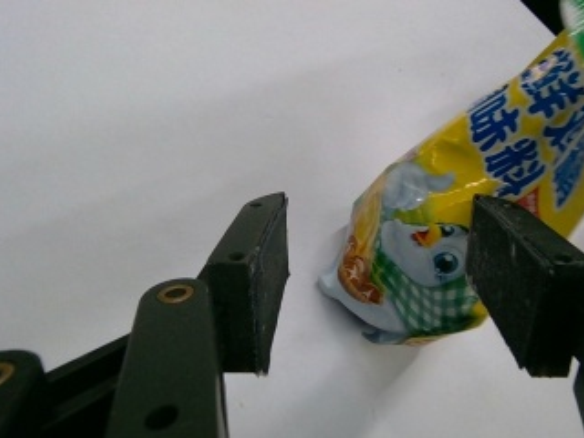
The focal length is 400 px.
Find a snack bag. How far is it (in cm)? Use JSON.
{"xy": [526, 150], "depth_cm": 15.5}
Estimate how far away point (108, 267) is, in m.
0.189
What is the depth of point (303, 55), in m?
0.322
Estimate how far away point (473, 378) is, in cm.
24.2
